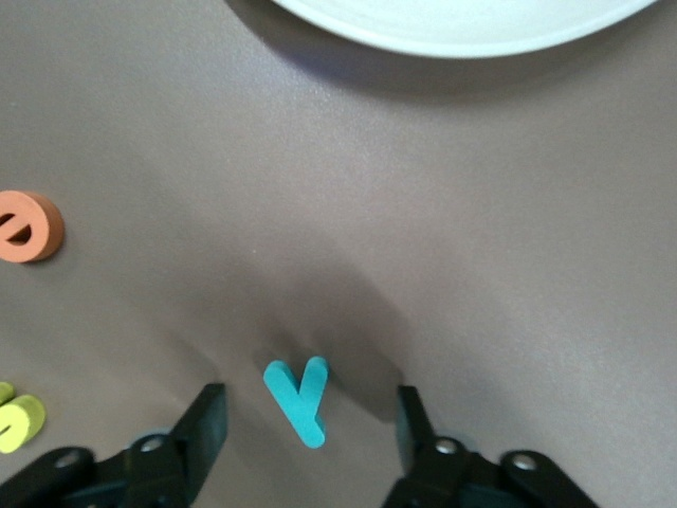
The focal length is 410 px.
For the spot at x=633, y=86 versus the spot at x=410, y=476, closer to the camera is the spot at x=410, y=476.
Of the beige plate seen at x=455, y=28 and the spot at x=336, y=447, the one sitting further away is the spot at x=336, y=447.
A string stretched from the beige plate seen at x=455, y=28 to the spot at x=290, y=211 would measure 7.8 centimetres.
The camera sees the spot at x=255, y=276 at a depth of 15.1 centimetres.
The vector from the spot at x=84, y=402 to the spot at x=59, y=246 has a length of 6.2 centimetres.
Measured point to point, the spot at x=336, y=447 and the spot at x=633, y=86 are 17.0 centimetres apart.
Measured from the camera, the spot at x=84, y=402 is 15.9 centimetres away.
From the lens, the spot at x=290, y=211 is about 14.8 centimetres away.
